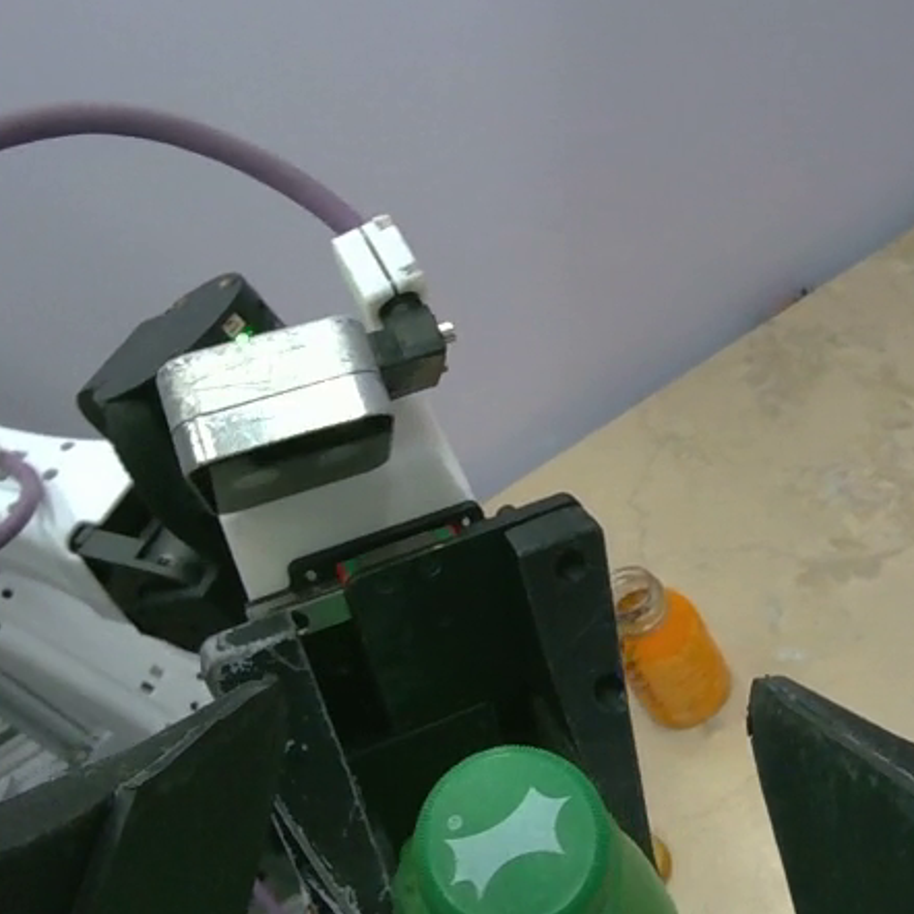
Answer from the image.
Rotate the picture so its left edge becomes the top. Is the green bottle at (524,881) now below or above the orange bottle at (677,668)?
A: above B: below
Answer:
A
Would the centre of the photo get closer to the orange bottle at (677,668) if the orange bottle at (677,668) were nudged slightly leftward?
A: yes B: no
Answer:
A
